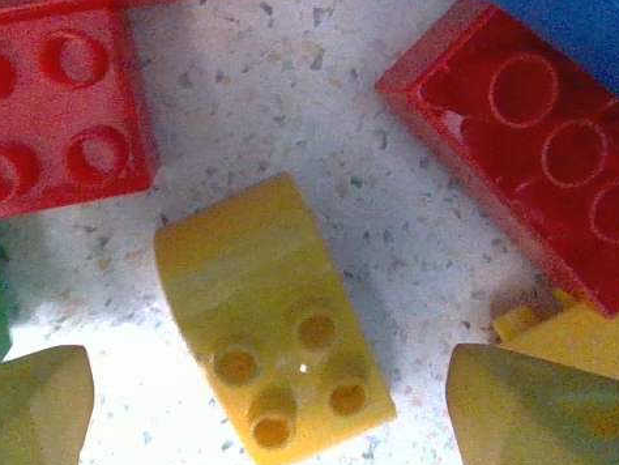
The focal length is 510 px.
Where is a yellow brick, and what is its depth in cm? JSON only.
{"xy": [264, 314], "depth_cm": 9.4}
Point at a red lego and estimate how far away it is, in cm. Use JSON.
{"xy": [38, 97], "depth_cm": 8.3}
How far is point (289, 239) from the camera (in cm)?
9.3
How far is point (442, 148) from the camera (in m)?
0.10
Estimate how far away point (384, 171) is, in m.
0.11
